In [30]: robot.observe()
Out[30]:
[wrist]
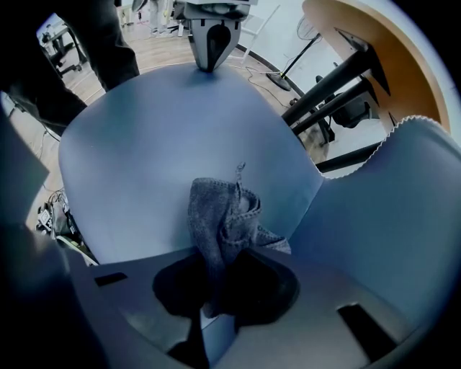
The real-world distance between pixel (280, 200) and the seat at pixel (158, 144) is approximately 163 millimetres.
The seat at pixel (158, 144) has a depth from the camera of 102 millimetres.
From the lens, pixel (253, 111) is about 163 millimetres away.
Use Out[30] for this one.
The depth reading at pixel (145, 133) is 99 millimetres.
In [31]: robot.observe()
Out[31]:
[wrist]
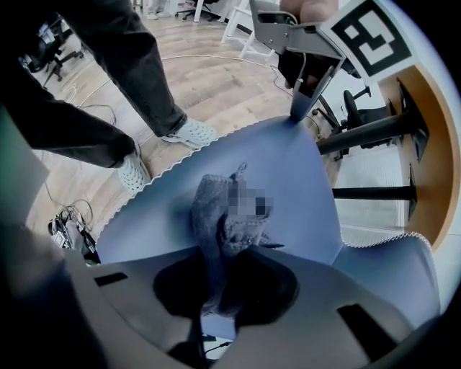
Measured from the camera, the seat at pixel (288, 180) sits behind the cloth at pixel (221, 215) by 47 millimetres.
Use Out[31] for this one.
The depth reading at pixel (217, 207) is 96 millimetres.
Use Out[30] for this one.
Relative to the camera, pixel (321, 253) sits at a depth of 83 millimetres.
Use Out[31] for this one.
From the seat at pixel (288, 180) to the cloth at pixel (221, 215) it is 108 millimetres.
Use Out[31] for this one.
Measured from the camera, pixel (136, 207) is 83 millimetres away.
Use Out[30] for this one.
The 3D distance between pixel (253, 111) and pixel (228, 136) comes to 84 millimetres.
